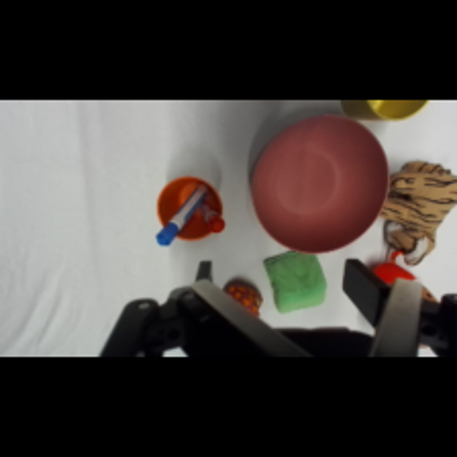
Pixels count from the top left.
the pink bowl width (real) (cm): 17
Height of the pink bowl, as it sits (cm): 6
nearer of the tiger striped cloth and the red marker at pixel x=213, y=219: red marker
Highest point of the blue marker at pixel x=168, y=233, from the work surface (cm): 11
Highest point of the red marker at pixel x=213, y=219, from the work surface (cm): 12
